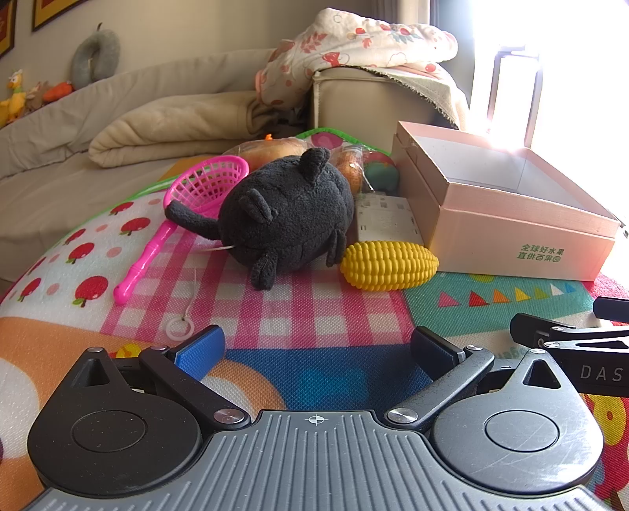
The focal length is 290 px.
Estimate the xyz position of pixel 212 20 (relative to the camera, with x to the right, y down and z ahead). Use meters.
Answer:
(-0.415, -0.967, 0.841)

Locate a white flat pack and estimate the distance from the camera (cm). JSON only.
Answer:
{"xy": [387, 216], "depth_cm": 22.3}

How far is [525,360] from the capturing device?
7.5 centimetres

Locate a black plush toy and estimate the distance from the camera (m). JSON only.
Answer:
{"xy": [283, 220], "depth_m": 0.157}

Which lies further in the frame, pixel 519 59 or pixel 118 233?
pixel 519 59

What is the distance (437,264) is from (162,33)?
1348 mm

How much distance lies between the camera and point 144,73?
776mm

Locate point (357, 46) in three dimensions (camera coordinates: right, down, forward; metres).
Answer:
(0.073, -0.361, 0.401)

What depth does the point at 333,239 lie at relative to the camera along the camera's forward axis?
175 mm

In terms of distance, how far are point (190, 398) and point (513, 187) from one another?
16.89 inches

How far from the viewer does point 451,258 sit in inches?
7.39

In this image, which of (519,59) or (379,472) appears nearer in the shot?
(379,472)

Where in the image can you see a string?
(179,328)

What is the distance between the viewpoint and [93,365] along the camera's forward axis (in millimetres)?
73

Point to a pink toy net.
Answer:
(207, 182)

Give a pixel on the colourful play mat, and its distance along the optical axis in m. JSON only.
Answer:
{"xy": [315, 315], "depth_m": 0.167}

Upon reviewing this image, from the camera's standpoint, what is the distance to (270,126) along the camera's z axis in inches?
27.74

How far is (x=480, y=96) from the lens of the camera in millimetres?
2566

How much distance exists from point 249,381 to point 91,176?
72.6cm

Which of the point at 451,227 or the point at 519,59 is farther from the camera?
the point at 519,59

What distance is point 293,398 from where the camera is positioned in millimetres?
126

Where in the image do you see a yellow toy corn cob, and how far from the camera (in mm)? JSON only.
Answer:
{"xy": [389, 265], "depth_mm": 168}

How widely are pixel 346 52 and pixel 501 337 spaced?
18.53 inches
